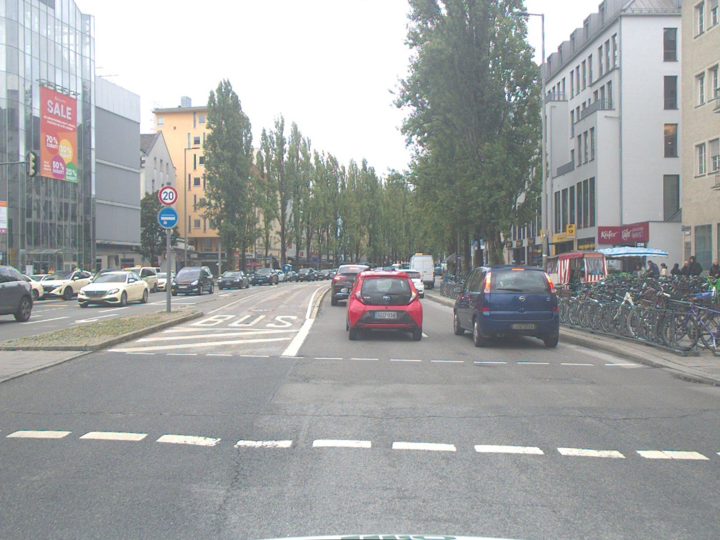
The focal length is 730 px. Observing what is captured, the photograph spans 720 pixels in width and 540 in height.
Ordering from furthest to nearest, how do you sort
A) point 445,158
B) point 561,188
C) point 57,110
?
point 561,188
point 57,110
point 445,158

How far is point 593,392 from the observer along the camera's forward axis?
9.18 meters

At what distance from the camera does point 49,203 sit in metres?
57.7

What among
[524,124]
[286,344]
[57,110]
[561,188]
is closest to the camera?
[286,344]

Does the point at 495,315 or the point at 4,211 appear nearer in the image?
the point at 495,315

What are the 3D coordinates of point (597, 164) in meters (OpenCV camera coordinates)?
(17.57, -7.42, 53.67)

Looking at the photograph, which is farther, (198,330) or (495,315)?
(198,330)

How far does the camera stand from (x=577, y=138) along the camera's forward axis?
191ft

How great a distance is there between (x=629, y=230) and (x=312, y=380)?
45966mm

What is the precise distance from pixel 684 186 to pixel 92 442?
44.0 meters

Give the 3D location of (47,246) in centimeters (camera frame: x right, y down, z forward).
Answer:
(-2554, -181, 5926)

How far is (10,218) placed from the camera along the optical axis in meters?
53.4

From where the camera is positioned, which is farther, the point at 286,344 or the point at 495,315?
the point at 286,344

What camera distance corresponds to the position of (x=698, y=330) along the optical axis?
13082 mm

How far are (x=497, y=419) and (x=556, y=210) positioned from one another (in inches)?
2381

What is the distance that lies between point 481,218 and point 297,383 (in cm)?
4344

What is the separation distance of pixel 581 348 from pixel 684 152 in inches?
1367

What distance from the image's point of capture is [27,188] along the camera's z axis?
55.2 metres

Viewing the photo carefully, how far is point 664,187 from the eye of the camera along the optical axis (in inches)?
2104

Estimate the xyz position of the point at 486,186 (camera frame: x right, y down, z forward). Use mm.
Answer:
(8608, -5452, 49544)

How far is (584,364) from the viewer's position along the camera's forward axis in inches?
463

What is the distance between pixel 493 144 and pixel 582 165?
45.0ft

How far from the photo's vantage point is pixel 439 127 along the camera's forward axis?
171 ft
